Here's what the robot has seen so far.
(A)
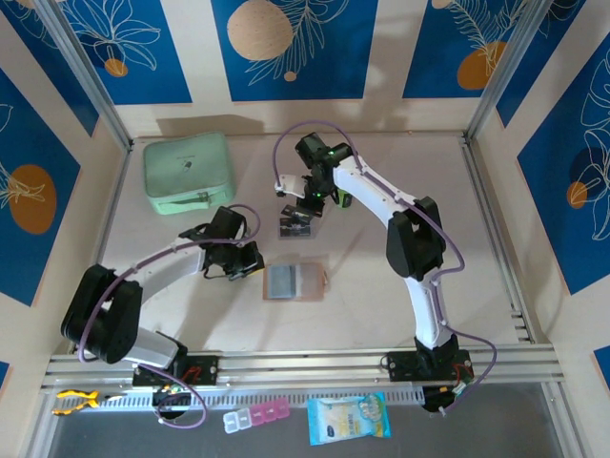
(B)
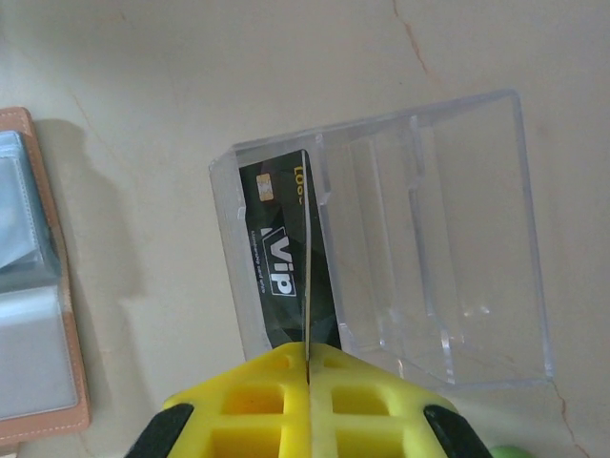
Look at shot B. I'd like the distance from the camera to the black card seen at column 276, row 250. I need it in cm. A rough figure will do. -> About 16 cm
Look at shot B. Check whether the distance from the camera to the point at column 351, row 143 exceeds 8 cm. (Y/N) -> Y
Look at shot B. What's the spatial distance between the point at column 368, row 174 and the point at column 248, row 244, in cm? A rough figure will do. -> About 7 cm
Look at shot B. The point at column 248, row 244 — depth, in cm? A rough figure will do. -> About 17 cm
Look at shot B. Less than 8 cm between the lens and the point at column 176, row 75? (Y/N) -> N
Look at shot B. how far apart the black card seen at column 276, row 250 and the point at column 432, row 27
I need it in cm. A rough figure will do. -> About 13 cm
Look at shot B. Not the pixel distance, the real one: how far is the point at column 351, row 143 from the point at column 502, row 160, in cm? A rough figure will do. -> About 8 cm
